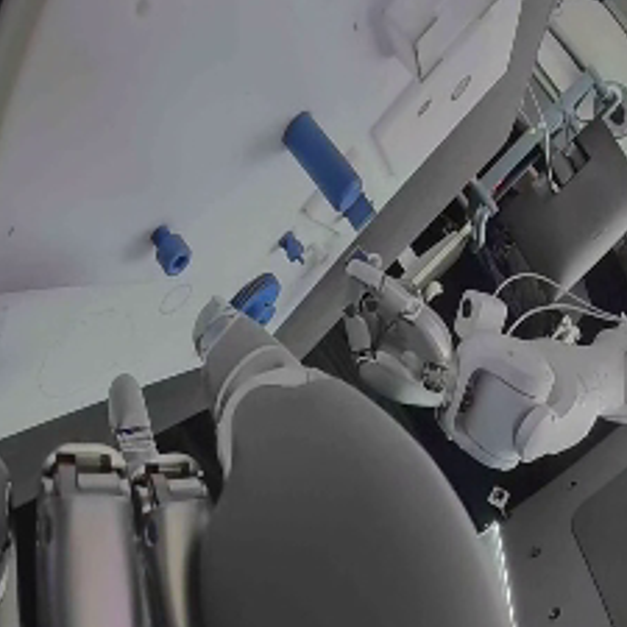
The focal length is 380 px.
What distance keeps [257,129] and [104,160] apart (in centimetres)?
6.7

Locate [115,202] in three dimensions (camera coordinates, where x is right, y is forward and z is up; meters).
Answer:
(-0.064, 0.114, 0.033)

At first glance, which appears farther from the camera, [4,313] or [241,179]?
[241,179]

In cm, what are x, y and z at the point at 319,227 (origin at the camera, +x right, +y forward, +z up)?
(0.6, 32.0, 5.8)

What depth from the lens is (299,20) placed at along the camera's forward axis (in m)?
0.129

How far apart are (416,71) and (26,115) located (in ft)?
0.607

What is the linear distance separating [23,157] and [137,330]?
0.479ft

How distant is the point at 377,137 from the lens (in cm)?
26.5

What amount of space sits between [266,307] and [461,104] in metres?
0.234

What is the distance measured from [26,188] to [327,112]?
14.0 cm

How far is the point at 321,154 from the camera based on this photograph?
6.28 inches

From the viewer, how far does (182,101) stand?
110 millimetres

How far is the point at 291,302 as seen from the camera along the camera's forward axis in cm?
42.6

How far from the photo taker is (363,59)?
185mm

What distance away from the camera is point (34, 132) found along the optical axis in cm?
7.4

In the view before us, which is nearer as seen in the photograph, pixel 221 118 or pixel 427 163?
pixel 221 118

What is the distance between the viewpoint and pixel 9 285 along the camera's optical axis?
94mm

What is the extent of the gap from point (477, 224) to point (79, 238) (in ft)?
5.339

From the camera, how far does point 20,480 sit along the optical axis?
21.2cm

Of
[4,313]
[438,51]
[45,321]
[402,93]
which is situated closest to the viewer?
[4,313]

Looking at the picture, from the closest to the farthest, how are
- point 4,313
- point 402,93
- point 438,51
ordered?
1. point 4,313
2. point 438,51
3. point 402,93

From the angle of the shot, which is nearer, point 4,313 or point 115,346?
point 4,313

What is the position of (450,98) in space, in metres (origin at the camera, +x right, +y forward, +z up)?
(0.116, 0.298, 0.144)
